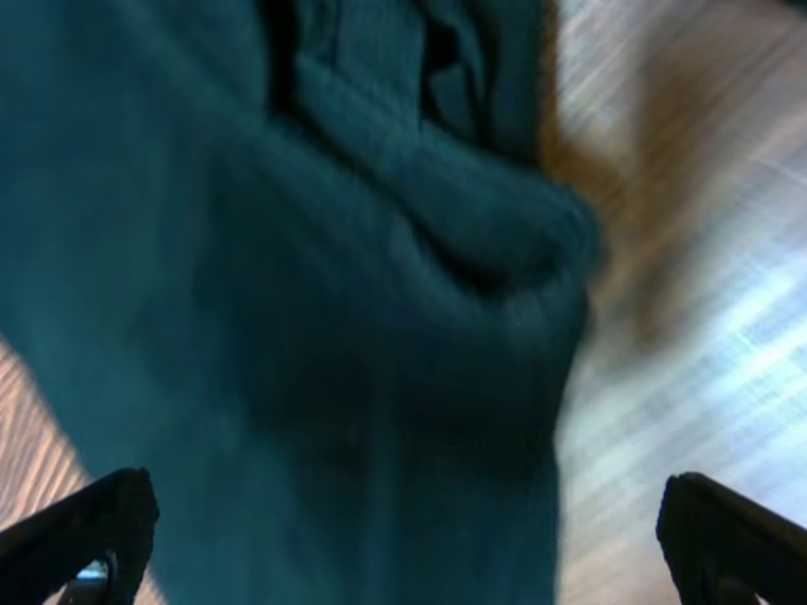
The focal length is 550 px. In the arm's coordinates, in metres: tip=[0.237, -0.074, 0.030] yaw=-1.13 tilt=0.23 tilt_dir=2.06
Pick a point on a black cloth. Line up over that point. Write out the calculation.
Black cloth: pixel (227, 199)
Spot straight below the gripper: (447, 373)
Error right in the picture ≈ -0.053 m
Error up in the picture ≈ 0.039 m
Picture right, in the arm's axes = (cos(yaw), sin(yaw)) = (cos(-1.13), sin(-1.13)) = (0.427, -0.904)
Picture up, in the arm's axes = (-sin(yaw), cos(yaw)) = (0.904, 0.427)
Move = error right × picture right + error up × picture up = -0.053 × (0.427, -0.904) + 0.039 × (0.904, 0.427) = (0.013, 0.065) m
Target = tip + move = (0.237, -0.074) + (0.013, 0.065) = (0.250, -0.009) m
Distance to move = √(0.013² + 0.065²) = 0.066 m
Lined up to begin with (within 0.02 m)? 0.066 ≥ 0.02, so no
